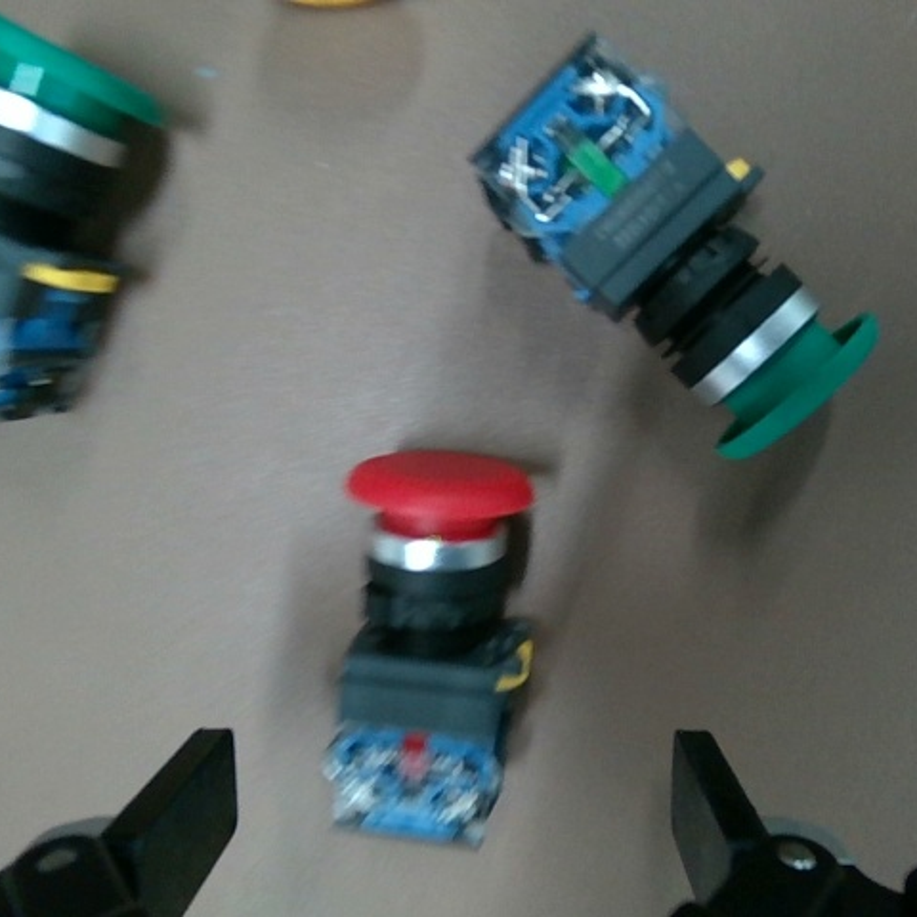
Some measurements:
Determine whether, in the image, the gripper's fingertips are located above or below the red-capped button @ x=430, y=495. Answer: Below
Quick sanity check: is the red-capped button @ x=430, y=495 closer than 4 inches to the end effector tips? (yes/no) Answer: Yes
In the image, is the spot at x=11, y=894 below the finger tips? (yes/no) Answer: Yes
